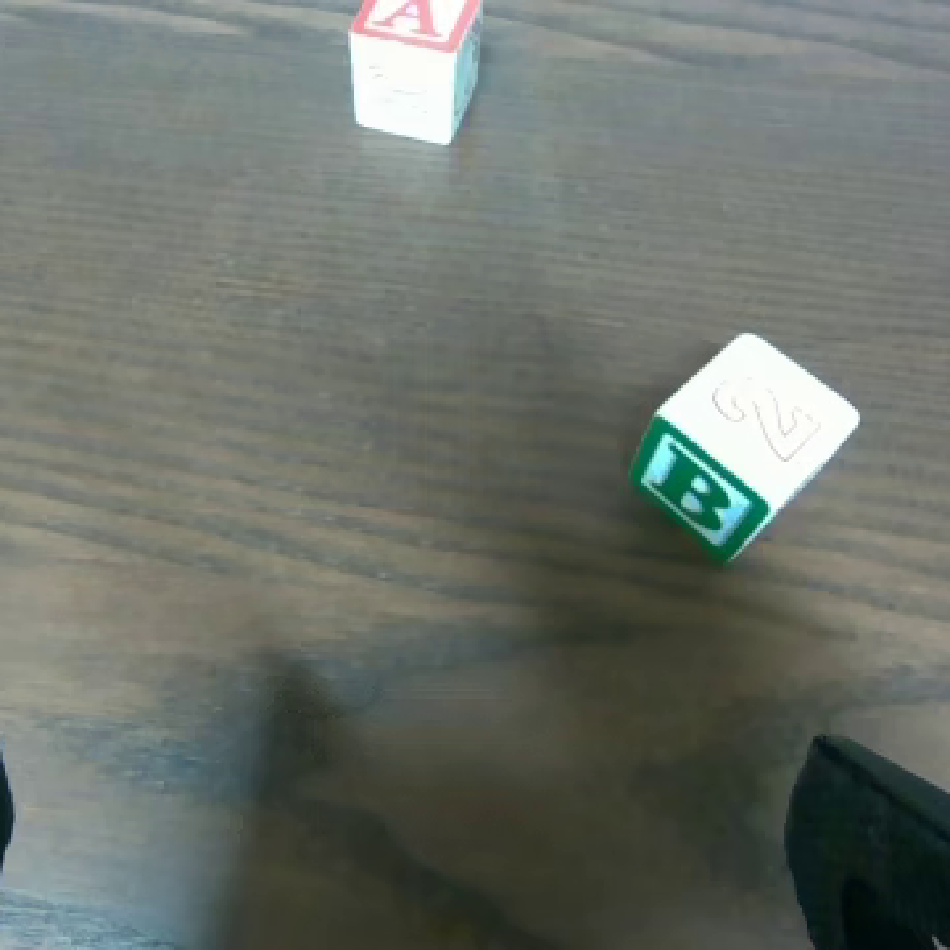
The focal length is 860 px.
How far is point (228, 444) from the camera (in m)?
0.206
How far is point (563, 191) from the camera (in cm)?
24.1
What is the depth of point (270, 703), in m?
0.178
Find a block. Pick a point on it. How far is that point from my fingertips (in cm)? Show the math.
Where the fingertips would meet: pixel (382, 779), depth ~ 9.5 cm
Block: pixel (745, 434), depth ~ 17.1 cm
Forward = object depth - fingertip depth = 17.1 - 9.5 = 7.6 cm
Right of the fingertips ~ 7.2 cm
Down from the fingertips ~ -4.2 cm
Distance = sqrt(forward**2 + right**2 + down**2) = sqrt(7.6**2 + 7.2**2 + (-4.2)**2) = 11.3 cm
